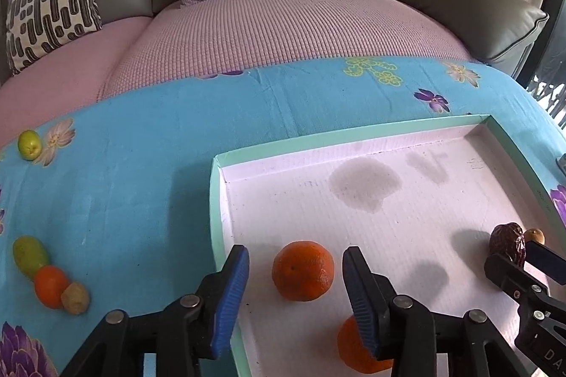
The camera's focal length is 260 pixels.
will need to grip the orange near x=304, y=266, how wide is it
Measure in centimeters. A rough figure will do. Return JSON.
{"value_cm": 3}
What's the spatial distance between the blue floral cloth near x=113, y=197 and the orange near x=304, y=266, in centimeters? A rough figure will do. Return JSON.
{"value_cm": 18}
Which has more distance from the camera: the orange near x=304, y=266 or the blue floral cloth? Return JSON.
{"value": "blue floral cloth"}
